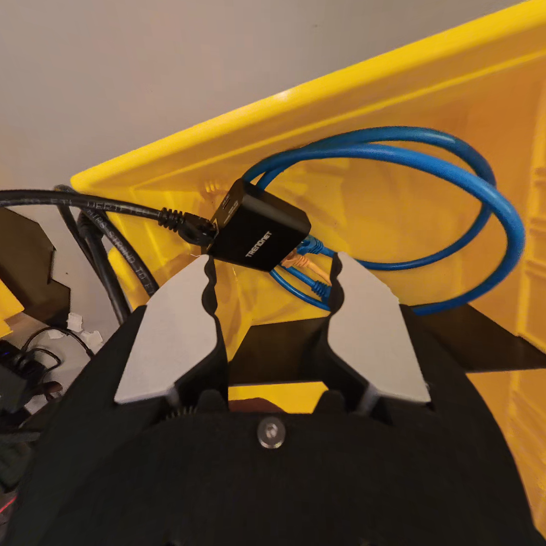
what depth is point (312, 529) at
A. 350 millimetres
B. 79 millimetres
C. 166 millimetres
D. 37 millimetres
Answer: D
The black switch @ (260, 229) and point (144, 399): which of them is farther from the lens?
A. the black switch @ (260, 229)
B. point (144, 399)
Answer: A
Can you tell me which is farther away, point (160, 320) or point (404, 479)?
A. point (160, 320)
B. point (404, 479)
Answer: A
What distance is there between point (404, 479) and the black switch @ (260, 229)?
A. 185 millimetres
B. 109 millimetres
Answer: B
